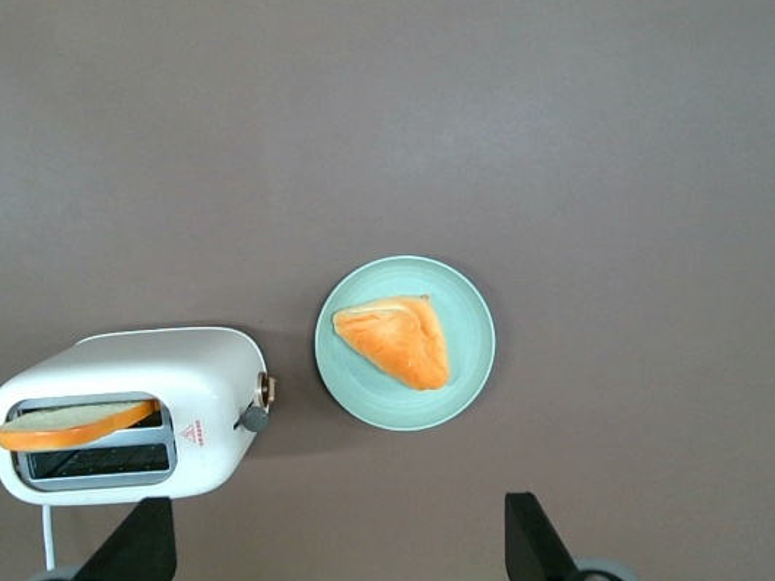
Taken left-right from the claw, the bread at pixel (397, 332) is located 2.6 centimeters to the right.
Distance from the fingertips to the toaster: 37.4 centimeters.
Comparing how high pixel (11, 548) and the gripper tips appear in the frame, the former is lower.
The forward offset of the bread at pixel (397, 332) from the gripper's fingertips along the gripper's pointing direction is 44.3 centimeters.
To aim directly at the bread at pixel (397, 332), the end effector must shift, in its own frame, down.
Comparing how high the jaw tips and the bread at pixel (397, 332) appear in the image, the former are lower.
